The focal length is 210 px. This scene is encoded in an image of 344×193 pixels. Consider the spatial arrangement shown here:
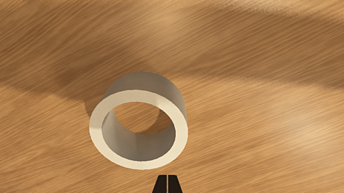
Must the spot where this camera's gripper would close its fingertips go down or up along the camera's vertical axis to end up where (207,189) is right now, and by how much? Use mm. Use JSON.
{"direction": "down", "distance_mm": 93}

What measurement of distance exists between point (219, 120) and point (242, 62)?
0.078 meters

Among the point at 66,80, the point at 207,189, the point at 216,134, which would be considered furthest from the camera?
the point at 207,189

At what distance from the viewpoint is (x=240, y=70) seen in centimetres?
23.0

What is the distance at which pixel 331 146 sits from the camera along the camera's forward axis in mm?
278

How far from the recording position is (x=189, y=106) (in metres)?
0.252

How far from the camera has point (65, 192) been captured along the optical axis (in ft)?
1.067

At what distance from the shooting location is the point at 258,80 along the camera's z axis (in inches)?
9.28

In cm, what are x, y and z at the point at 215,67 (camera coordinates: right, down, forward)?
(4.8, -3.2, 22.9)

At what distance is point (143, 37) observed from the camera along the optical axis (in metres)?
0.215

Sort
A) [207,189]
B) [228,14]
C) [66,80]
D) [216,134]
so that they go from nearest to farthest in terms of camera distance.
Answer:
1. [228,14]
2. [66,80]
3. [216,134]
4. [207,189]

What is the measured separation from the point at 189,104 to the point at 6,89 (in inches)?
8.57

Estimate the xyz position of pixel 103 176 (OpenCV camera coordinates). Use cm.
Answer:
(-10.3, 12.0, 30.8)

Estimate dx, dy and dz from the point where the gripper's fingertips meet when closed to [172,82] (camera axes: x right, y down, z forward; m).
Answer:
(0.004, -0.068, 0.103)

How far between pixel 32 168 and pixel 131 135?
0.546 feet

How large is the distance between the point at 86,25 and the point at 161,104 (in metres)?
0.111

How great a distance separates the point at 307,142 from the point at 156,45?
9.29 inches

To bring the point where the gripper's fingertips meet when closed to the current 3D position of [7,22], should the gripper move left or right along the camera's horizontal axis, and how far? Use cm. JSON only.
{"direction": "left", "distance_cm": 16.4}

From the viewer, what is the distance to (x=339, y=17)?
20.4cm

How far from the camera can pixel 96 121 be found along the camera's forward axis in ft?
0.674

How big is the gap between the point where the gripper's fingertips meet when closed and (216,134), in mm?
150

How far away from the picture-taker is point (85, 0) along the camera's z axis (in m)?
0.199

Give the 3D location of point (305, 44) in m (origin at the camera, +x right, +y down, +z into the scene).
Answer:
(0.141, -0.055, 0.216)

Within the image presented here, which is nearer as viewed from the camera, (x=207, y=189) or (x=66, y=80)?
(x=66, y=80)

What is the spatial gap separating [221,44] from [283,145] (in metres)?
0.168

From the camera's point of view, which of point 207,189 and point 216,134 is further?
point 207,189
